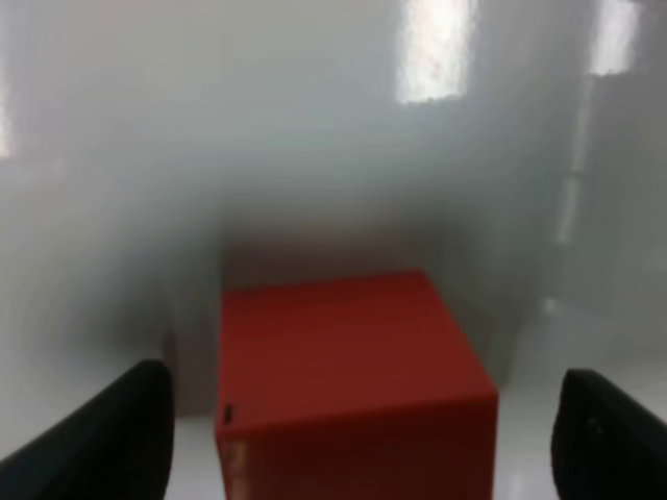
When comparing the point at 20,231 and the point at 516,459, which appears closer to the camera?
the point at 20,231

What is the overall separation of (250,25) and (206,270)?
48mm

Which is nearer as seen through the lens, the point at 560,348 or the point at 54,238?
the point at 54,238

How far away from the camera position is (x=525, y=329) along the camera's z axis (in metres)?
0.146

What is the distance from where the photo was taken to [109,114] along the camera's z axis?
11.4 centimetres

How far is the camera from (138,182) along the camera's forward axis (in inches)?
4.73

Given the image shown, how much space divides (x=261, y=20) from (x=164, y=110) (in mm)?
24

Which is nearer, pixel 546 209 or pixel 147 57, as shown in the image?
pixel 147 57

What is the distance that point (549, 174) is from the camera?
131 millimetres

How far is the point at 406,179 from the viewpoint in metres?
0.127

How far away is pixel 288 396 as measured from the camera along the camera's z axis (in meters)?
0.098

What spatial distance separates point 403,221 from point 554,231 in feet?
0.110

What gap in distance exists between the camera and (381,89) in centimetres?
11.9

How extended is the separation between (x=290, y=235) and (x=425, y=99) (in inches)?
1.49

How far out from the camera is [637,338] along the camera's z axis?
15.1 centimetres

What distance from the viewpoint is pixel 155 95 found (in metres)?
0.114

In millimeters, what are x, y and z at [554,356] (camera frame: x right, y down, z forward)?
(52, 26, 150)

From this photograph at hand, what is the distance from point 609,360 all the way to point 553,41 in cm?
7.7

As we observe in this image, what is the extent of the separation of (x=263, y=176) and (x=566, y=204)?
0.209ft

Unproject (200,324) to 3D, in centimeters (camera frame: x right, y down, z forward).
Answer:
(-2.8, 1.6, 13.4)

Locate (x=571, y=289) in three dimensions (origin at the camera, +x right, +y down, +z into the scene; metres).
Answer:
(0.054, 0.010, 0.143)
